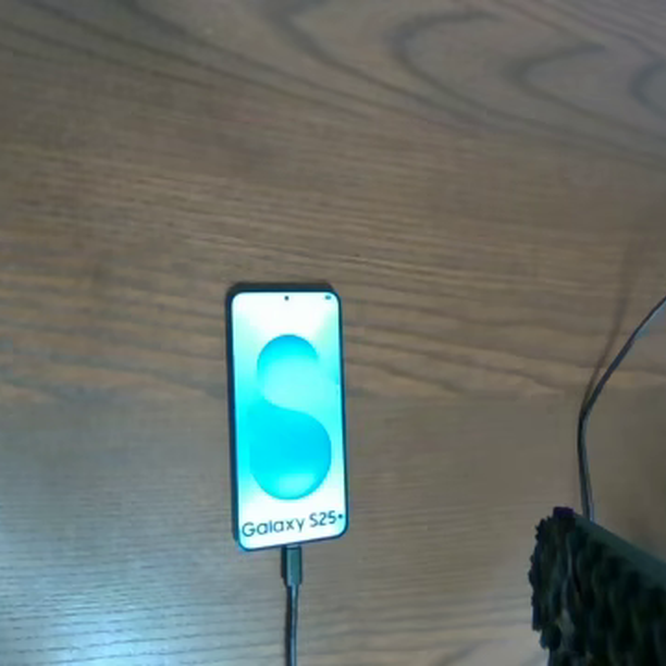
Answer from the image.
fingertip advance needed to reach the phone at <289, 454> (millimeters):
230
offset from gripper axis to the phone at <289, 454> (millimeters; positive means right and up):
[+22, -158]
